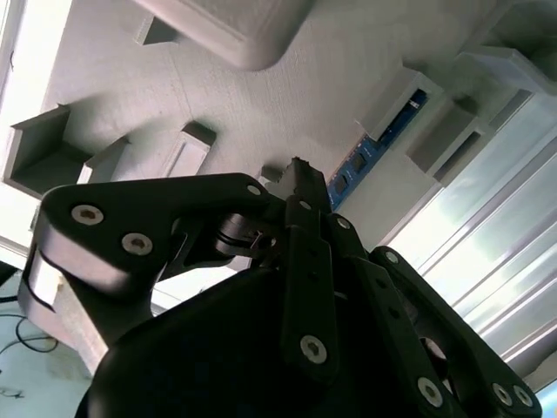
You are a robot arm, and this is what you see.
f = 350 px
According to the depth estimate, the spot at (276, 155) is 19 cm from the camera.
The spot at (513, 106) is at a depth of 18 cm.
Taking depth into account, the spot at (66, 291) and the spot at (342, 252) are 8 cm apart.
